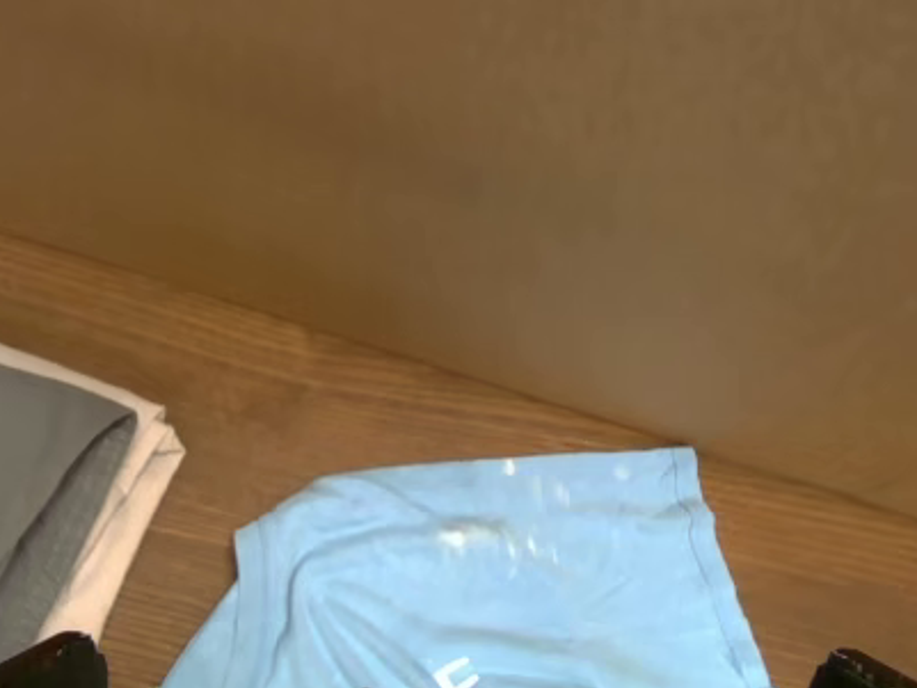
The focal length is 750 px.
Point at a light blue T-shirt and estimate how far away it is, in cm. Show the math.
Location: (472, 654)
Opposite edges: (188, 646), (748, 632)
Apparent span = sqrt((748 - 188)**2 + (646 - 632)**2) = 560 px
Actual span ~ 35.9 cm
Distance from the camera = focal length * actual span / apparent span = 750 * 35.9 / 560 = 48.1 cm
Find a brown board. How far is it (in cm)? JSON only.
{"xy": [783, 227], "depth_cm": 34.9}
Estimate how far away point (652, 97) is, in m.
0.300
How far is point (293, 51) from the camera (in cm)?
31.6
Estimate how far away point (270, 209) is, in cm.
41.3
